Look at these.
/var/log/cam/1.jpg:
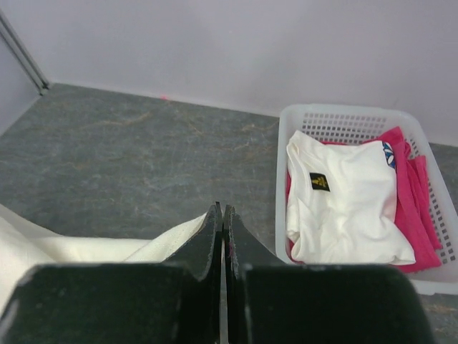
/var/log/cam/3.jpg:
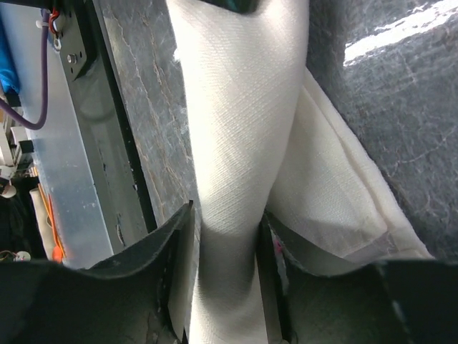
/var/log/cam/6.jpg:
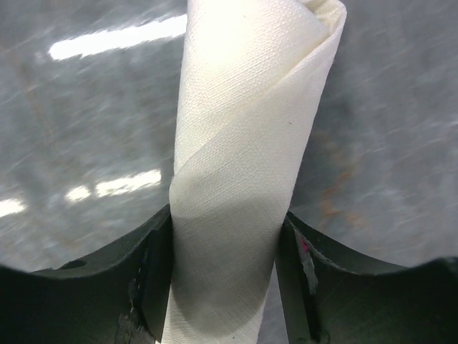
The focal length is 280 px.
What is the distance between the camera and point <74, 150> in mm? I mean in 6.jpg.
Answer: ~141 mm
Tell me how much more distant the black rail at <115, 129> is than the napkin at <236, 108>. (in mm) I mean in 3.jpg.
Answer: ~173 mm
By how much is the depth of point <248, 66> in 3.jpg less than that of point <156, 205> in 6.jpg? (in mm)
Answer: 52 mm
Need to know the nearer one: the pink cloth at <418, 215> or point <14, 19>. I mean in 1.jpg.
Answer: the pink cloth at <418, 215>
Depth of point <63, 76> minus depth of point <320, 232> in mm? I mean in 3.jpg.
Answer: ~232 mm
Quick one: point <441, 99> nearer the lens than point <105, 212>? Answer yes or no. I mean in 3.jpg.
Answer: yes
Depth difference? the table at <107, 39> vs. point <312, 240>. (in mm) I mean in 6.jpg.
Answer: ~32 mm
